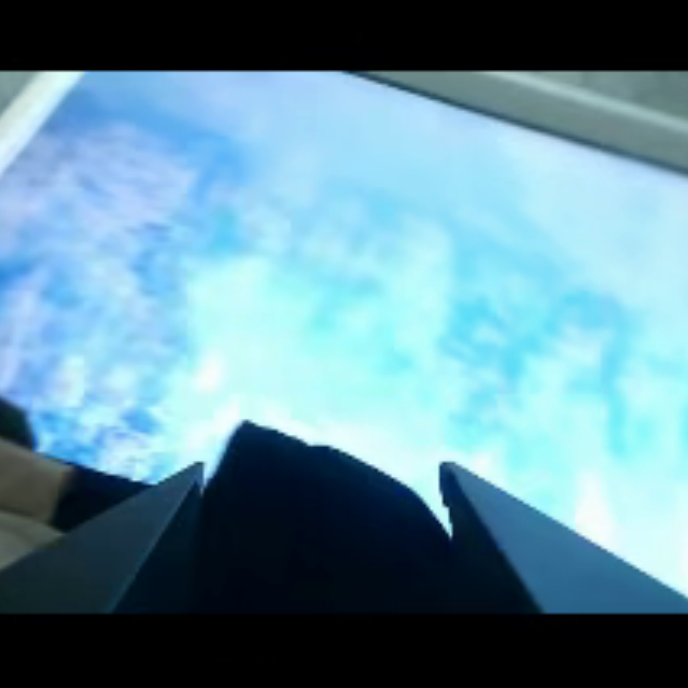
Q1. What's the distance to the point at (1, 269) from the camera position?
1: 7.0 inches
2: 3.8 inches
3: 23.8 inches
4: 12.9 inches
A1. 3

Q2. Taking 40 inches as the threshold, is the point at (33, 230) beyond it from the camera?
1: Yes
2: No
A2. 2

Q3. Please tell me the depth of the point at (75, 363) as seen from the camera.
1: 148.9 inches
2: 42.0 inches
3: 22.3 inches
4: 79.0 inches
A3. 3

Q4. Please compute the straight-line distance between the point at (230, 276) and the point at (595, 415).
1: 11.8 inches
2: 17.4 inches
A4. 1

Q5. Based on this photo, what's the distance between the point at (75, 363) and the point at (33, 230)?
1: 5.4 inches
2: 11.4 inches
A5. 1

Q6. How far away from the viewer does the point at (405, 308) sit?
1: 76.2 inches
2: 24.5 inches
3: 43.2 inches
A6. 2

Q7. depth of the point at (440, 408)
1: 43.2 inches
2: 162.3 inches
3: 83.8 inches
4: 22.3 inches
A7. 4

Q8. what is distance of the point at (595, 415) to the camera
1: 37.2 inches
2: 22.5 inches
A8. 2

